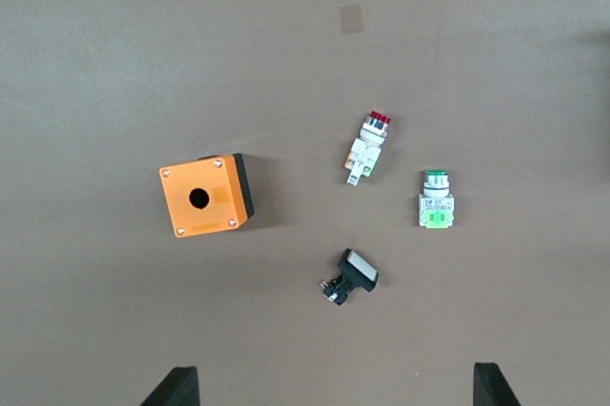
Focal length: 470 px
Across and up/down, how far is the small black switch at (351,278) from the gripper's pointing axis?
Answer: 1.0 cm left, then 5.9 cm down
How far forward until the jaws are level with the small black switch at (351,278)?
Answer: 36.2 cm
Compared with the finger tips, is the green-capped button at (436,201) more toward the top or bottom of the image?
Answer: top
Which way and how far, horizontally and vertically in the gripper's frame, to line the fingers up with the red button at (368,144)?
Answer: 0.9 cm right, then 9.1 cm up
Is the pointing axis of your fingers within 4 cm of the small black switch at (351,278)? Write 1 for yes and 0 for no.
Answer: 0
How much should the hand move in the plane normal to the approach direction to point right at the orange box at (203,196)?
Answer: 16.7 cm left, then 3.6 cm up
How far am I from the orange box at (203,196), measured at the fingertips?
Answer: 37.8 cm
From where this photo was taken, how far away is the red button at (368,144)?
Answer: 50.2 cm
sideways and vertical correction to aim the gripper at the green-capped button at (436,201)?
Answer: 8.4 cm right, then 3.0 cm up
